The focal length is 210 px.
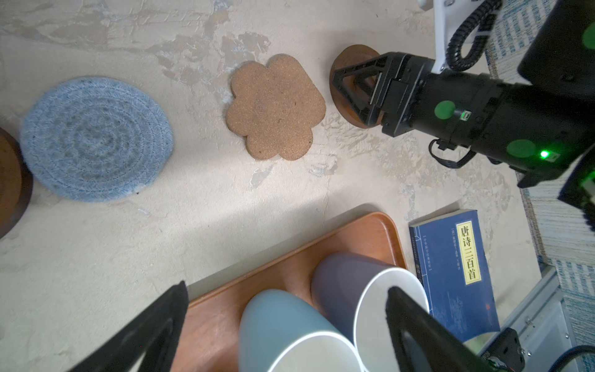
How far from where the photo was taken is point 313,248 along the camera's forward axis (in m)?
0.25

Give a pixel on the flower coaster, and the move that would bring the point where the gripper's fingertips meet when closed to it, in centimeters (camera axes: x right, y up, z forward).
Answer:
[275,108], offset (-1.1, 13.0, 15.2)

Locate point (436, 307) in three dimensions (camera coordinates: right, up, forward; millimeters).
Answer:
(226, -178, 310)

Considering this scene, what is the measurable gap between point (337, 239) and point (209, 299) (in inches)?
6.26

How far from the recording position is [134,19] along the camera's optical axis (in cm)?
20.7

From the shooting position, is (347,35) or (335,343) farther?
(347,35)

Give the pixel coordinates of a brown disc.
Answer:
(345,64)

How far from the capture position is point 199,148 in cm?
21.9

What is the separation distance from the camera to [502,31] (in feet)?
1.45

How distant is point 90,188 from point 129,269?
0.244 feet

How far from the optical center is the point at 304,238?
0.832 feet

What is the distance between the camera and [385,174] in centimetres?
30.7

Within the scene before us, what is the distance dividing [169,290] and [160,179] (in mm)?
148

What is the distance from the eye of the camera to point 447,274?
1.050 feet

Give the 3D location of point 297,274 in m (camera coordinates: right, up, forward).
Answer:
(0.013, -0.103, 0.243)

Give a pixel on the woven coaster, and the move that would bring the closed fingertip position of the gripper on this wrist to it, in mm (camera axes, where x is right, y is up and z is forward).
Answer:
[94, 138], offset (-167, 85, 89)

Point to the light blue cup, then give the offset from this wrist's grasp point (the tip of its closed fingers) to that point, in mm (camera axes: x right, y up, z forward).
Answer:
[290,325], offset (4, -45, 53)

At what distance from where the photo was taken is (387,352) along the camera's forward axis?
7.68 inches

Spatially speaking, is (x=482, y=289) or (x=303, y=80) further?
(x=482, y=289)

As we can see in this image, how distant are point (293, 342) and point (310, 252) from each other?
0.12 m

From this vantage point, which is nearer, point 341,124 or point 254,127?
point 254,127
